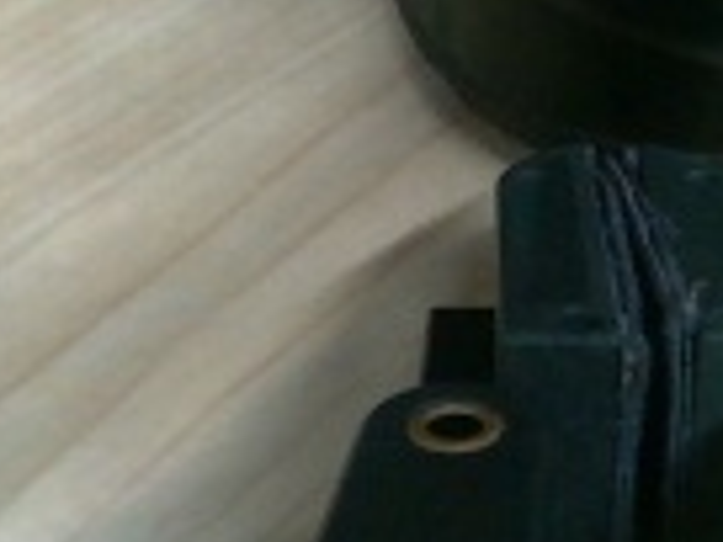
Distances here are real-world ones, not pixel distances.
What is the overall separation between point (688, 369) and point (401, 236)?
0.049 meters

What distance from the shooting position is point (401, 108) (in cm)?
12.5

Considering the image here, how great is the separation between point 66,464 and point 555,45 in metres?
0.061

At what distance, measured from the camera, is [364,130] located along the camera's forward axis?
12.4 cm

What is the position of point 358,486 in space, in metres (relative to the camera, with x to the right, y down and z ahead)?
(0.000, 0.013, 0.069)

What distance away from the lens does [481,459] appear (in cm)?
7.1

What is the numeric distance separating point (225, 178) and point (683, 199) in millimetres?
53

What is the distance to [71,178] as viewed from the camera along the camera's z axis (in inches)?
4.94

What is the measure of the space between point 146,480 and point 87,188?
0.104 ft

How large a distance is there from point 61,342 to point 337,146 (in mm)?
34

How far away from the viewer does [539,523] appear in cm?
6.5

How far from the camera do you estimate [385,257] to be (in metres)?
0.119

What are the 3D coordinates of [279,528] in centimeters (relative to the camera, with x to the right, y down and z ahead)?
(-0.7, 2.4, 11.1)

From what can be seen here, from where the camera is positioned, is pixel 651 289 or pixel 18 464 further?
pixel 18 464

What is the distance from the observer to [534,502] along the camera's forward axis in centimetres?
6.6

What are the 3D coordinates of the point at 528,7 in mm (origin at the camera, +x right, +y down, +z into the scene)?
(16, -24, 104)

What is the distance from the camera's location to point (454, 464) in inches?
2.75

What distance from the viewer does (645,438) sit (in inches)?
3.11
